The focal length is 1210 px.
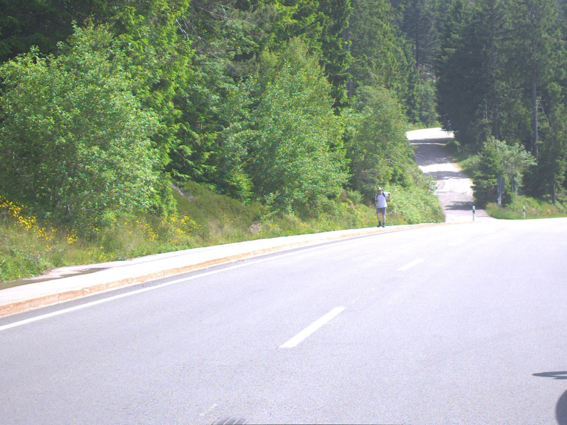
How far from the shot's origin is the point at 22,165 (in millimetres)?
26654

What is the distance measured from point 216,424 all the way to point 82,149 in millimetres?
18765

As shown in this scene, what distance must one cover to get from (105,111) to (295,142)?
2014 centimetres

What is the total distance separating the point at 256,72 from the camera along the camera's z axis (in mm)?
48125

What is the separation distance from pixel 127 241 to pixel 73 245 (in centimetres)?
279

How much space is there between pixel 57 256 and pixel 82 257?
1495mm

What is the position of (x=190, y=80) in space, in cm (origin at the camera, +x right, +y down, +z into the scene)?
(-322, -456, 4226)

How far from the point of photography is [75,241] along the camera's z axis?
2504 centimetres

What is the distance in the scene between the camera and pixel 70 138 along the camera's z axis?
25801 mm

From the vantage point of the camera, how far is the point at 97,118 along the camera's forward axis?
86.5ft

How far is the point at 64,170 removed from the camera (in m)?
26.9

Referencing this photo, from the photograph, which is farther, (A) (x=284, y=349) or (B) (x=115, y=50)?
(B) (x=115, y=50)

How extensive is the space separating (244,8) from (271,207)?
7.81 meters

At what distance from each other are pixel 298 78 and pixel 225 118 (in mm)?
3496

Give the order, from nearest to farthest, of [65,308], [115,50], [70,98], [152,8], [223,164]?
1. [65,308]
2. [70,98]
3. [115,50]
4. [152,8]
5. [223,164]

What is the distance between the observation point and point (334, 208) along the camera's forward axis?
175 ft

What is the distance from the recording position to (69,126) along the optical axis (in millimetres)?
26439

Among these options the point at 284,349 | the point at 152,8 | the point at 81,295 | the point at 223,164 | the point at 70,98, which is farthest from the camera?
the point at 223,164

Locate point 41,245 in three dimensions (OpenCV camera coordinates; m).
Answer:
(-4.66, 0.63, 23.40)

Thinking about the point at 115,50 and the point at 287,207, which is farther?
the point at 287,207

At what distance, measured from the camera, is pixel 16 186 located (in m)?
27.7

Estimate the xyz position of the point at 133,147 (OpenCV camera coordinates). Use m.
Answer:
(-3.23, -1.40, 26.22)

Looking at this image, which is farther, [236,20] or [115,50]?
[236,20]
